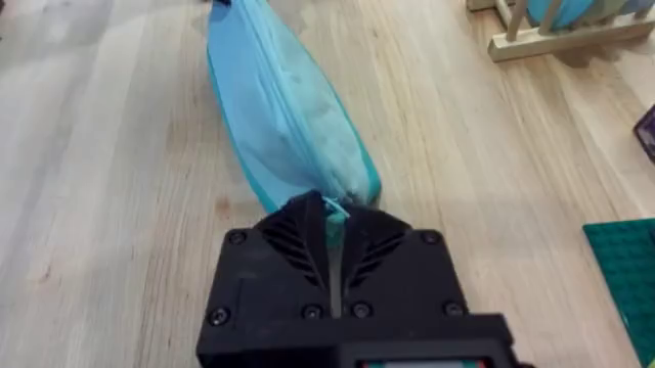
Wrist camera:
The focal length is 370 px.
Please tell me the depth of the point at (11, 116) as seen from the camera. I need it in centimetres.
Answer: 35.6 centimetres
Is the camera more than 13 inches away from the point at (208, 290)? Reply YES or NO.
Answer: NO
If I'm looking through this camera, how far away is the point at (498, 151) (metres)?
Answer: 0.265 metres
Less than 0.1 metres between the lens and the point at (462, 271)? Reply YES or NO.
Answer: NO
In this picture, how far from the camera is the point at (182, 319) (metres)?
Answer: 0.234 metres
